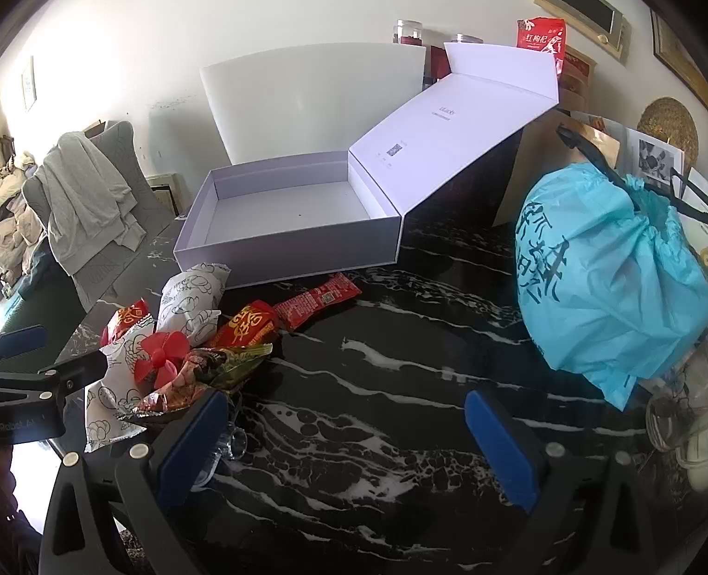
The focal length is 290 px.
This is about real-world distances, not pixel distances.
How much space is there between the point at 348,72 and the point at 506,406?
461mm

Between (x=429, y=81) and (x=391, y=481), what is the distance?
51.1 cm

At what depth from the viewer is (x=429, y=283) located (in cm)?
28.6

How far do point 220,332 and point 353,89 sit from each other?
0.390 metres

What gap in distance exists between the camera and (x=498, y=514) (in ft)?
0.421

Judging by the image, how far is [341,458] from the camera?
165 mm

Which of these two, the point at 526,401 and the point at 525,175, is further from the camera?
the point at 525,175

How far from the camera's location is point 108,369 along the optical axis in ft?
0.474

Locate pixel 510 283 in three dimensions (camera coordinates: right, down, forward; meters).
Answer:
(0.179, -0.007, 0.291)

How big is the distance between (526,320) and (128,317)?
38.1 cm

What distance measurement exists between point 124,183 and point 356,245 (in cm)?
88.9

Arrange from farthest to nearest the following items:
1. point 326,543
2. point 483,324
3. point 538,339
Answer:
point 483,324, point 538,339, point 326,543

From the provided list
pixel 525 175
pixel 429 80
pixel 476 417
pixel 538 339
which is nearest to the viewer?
pixel 476 417

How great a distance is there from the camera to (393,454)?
16.7 centimetres

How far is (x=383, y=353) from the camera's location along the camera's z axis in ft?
0.742

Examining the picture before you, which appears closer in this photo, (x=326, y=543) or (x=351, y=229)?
(x=326, y=543)

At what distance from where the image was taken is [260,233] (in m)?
0.341

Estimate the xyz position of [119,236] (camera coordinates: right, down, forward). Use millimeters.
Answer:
(-731, -174, 662)

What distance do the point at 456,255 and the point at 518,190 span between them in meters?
0.145

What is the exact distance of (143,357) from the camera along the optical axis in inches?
6.81

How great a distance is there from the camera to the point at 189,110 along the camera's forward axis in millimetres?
635

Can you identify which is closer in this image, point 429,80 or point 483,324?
point 483,324

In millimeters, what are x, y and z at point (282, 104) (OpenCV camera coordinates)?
(-112, -296, 379)
